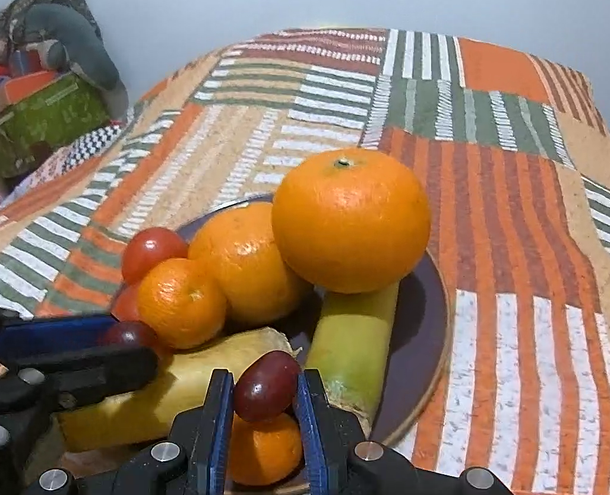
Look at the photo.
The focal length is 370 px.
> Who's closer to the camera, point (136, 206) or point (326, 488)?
Point (326, 488)
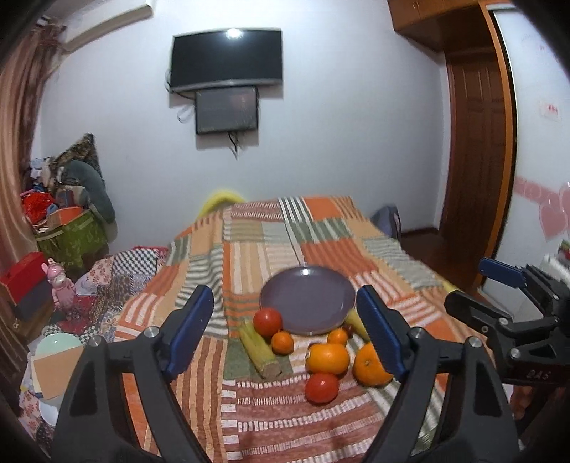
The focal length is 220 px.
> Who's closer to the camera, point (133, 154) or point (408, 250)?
Point (133, 154)
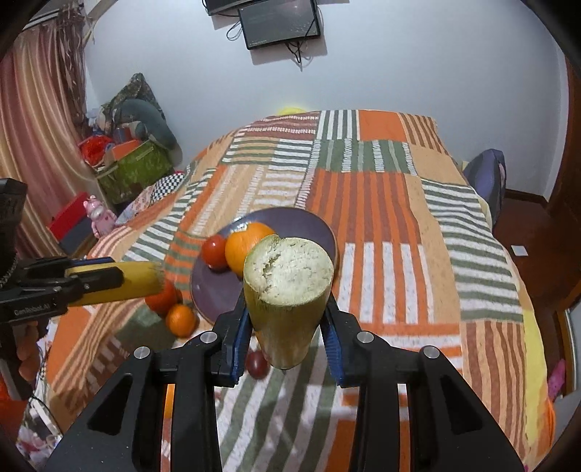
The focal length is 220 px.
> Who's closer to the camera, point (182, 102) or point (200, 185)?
Point (200, 185)
